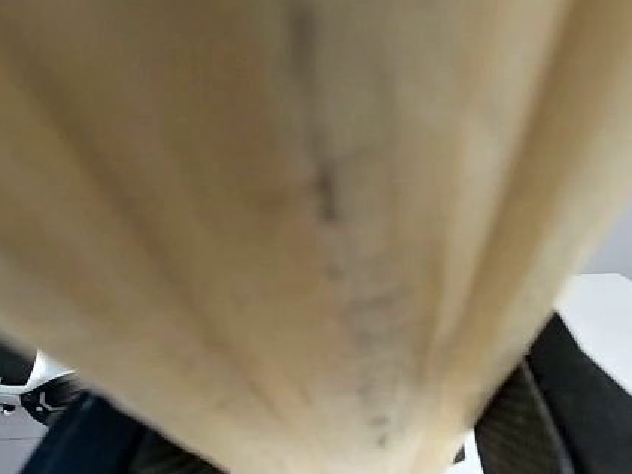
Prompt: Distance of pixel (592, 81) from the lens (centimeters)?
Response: 4.2 centimeters

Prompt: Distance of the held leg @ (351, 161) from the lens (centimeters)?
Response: 4.6 centimeters

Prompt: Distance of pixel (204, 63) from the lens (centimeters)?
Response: 4.5 centimeters

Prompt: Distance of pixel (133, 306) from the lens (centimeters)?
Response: 5.3 centimeters

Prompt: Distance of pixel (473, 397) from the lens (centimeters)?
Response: 6.5 centimeters

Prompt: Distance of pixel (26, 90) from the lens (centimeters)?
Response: 4.9 centimeters

